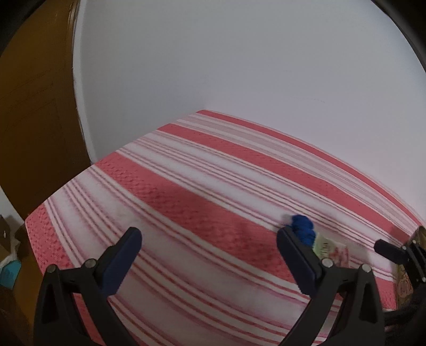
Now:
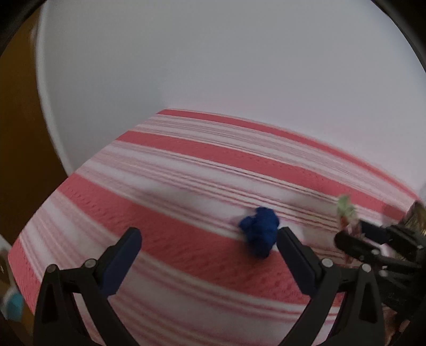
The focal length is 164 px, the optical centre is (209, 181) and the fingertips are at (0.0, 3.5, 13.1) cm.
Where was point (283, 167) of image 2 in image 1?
[309, 178]
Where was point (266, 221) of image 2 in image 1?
[303, 226]
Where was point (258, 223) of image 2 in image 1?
[297, 227]
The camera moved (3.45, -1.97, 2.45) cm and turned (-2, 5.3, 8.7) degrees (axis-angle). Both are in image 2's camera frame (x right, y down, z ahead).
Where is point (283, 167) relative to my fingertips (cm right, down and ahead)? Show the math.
Same point in image 1: (309, 178)
Lens distortion: too large to triangulate
Depth ≈ 27.8 cm
Right of the camera ≈ 13.7 cm
Down from the camera ≈ -2.6 cm
Offset = (right, down, depth) - fingertips = (13.7, -2.6, 27.8) - (0.0, 3.5, 13.1) = (13.7, -6.1, 14.7) cm
Is that point where the fingertips would close? no
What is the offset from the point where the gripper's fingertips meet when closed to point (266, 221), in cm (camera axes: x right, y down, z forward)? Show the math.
Same point in image 1: (303, 226)
Lens distortion: large, but it has little effect on this depth
Without the rotation = (303, 226) rotated by (2, -5.3, -8.7) degrees = (288, 205)
Disparity in x = 288 - 266 = 22 px
Pixels from centre = 288 - 209 = 79 px
Depth = (focal length · move right - pixels from centre · move ahead) / disparity = (164 · 3.45 - 79 · 2.45) / 22 = (565.8 - 193.55) / 22 = 372.25 / 22 = 16.9 cm
Right of the camera ≈ 6.3 cm
Down from the camera ≈ 4.3 cm
Offset = (right, down, depth) - fingertips = (6.3, 4.3, 16.9) - (0.0, 3.5, 13.1) = (6.3, 0.8, 3.8) cm
Is that point where the fingertips would close? no
